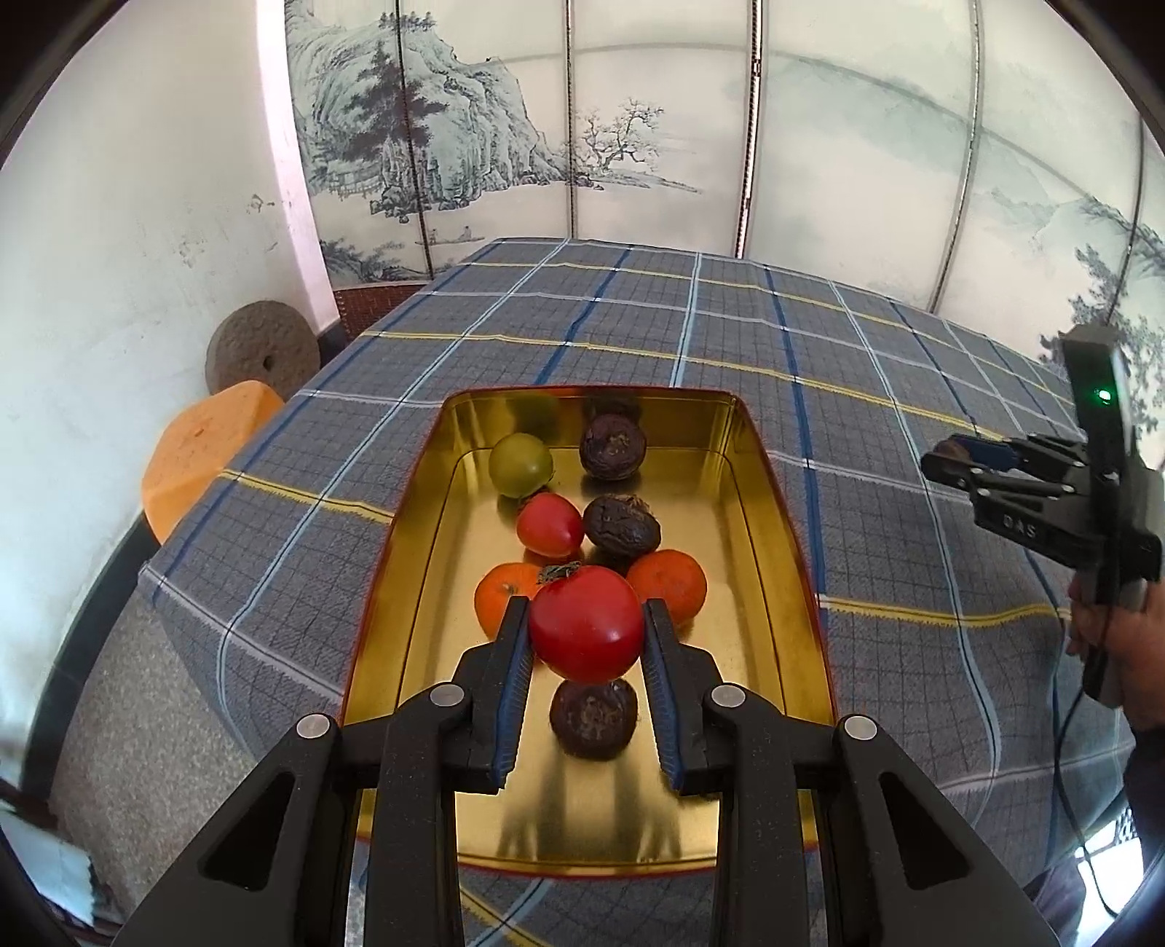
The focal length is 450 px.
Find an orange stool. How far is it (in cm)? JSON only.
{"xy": [200, 454], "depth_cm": 55.9}
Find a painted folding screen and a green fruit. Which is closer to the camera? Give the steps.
Painted folding screen: pixel (655, 124), depth: about 75.5 cm
Green fruit: pixel (520, 464), depth: about 24.4 cm
Depths: 24.4 < 75.5
Closer: green fruit
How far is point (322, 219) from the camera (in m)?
1.191
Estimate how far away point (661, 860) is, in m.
0.132
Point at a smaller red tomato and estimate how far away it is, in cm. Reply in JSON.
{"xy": [550, 522], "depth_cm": 21.9}
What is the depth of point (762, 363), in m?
0.370
